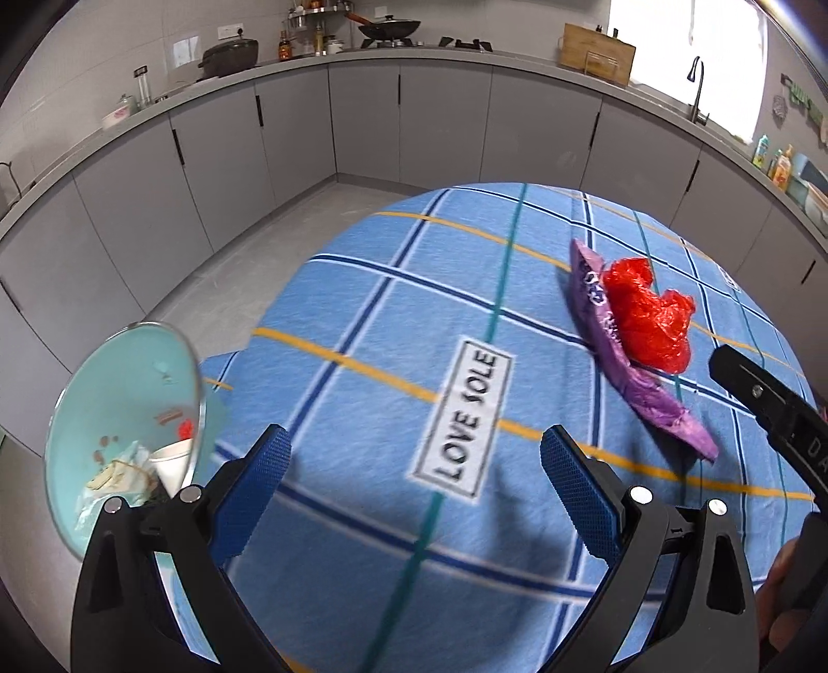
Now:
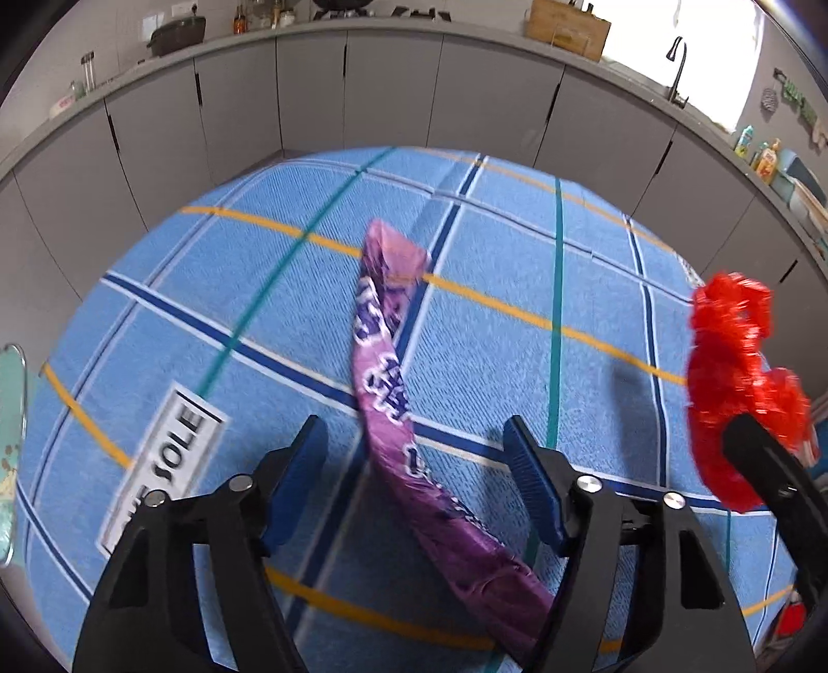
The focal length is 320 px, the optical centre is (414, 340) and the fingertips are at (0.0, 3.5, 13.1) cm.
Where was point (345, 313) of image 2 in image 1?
[560, 295]
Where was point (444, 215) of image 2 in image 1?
[585, 237]
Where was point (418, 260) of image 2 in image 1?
[601, 265]
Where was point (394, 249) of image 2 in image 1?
[592, 257]
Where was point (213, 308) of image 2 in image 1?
[470, 286]
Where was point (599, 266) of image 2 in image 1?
[673, 272]
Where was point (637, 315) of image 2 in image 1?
[699, 302]
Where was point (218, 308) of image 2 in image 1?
[474, 286]
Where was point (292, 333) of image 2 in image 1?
[533, 305]
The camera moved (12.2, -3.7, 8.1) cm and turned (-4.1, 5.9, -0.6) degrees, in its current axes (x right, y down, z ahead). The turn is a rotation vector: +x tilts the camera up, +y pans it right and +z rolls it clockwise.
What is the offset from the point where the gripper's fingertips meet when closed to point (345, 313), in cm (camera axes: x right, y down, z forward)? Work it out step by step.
In image 1: (560, 295)
Lens distortion: too large to triangulate
Depth ≈ 15.4 cm
Right of the camera = (x - centre x) × depth / focal length = (345 - 414) × 15.4 / 320 = -3.3 cm
Down from the camera = (y - centre y) × depth / focal length = (313 - 340) × 15.4 / 320 = -1.3 cm
From the fingertips = (right, down, depth) - fingertips = (-3.3, -1.3, 15.4) - (0.0, 3.5, 13.1) = (-3.3, -4.8, 2.3) cm
Between the fingers? no
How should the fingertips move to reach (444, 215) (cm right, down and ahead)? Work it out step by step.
In image 1: (585, 237)
Lens distortion: too large to triangulate
Depth ≈ 20.1 cm
Right of the camera ≈ 2.0 cm
Down from the camera ≈ -8.3 cm
From the fingertips = (right, down, depth) - fingertips = (2.0, -8.3, 20.1) - (0.0, 3.5, 13.1) = (2.0, -11.8, 7.0) cm
Between the fingers? no
